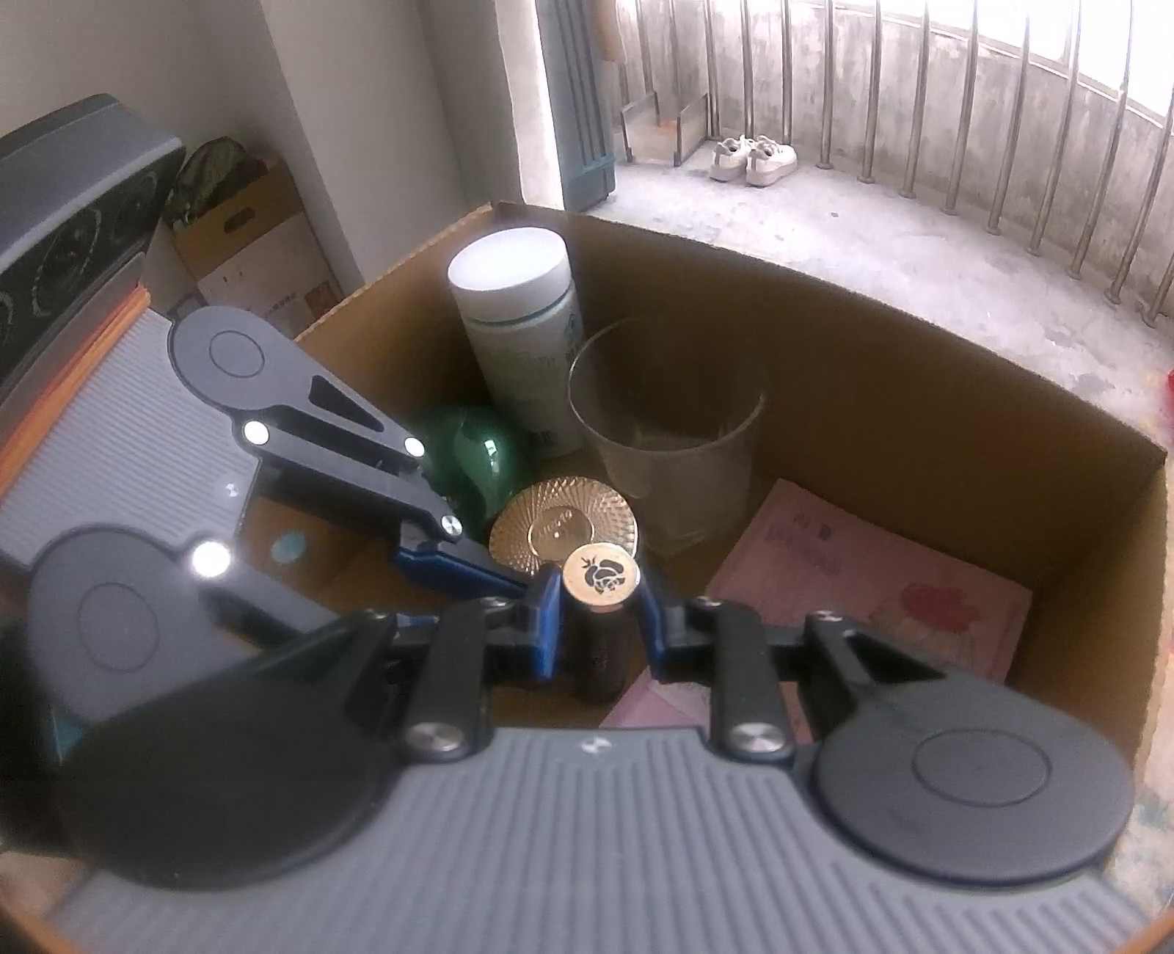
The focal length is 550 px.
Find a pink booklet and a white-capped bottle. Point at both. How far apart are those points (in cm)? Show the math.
Pink booklet: pixel (874, 588), depth ≈ 21.2 cm
White-capped bottle: pixel (518, 331), depth ≈ 23.0 cm
Difference across the image ≈ 19.1 cm
Depth difference = 23.0 - 21.2 = 1.8 cm
Distance = sqrt(difference across the image^2 + depth difference^2) = sqrt(19.1^2 + 1.8^2) = 19.2 cm
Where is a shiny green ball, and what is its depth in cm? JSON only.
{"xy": [470, 459], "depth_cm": 24.4}
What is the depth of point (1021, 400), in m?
0.152
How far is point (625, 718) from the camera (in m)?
0.201
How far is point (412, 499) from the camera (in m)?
0.173
